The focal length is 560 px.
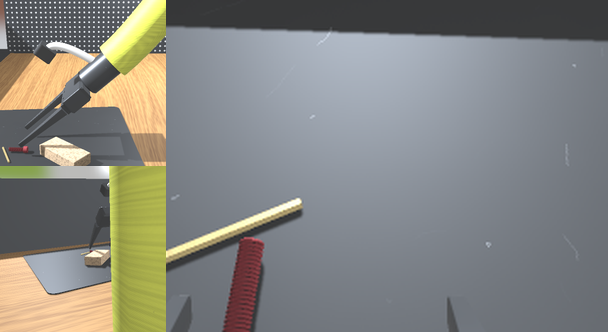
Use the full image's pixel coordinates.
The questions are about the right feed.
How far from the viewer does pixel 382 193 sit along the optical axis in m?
0.195

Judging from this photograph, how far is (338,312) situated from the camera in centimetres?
17.7

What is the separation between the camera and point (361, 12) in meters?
0.235

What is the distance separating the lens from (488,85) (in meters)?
0.220

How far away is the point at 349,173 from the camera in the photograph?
0.651ft

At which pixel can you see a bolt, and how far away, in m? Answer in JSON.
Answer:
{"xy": [239, 314], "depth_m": 0.165}

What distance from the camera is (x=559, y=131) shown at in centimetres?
21.1

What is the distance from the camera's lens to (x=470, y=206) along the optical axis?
0.640ft
